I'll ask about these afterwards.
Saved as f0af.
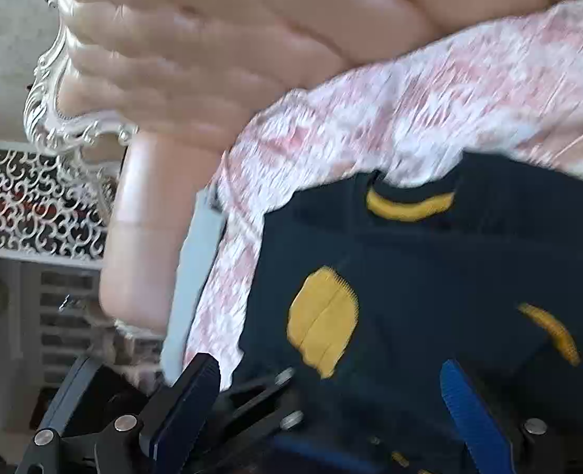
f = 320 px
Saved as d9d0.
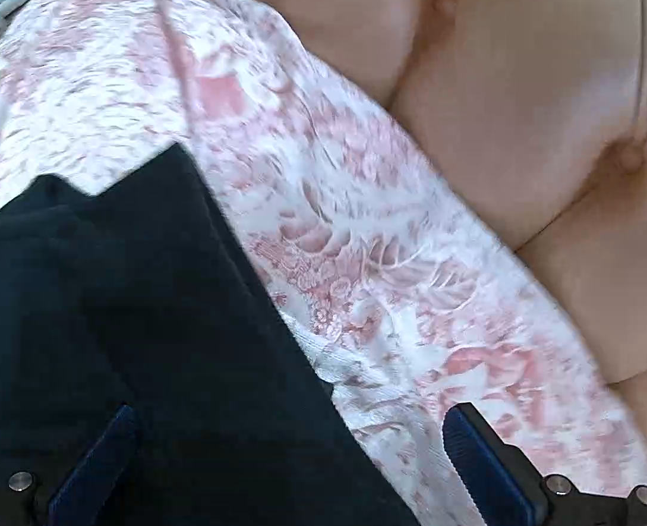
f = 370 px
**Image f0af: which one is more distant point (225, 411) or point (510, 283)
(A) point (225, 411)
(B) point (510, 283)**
A

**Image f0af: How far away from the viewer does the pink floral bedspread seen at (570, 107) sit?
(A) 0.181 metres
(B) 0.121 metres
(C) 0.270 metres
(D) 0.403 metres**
B

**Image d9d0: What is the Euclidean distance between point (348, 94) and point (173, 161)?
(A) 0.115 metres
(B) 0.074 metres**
A

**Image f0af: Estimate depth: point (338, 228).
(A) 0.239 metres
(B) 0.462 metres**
A

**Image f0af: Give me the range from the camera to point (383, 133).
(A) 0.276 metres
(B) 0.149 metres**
A

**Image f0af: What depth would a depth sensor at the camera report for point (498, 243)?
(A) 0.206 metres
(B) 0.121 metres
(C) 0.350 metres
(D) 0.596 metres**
B

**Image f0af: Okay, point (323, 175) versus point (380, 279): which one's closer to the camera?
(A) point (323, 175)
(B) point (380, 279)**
B

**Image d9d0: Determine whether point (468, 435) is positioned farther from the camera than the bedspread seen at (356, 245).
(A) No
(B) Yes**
A

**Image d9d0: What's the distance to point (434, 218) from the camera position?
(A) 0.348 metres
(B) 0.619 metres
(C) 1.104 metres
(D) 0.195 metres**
D

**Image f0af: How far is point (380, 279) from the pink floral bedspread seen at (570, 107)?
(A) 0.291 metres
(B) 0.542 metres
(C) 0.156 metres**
C

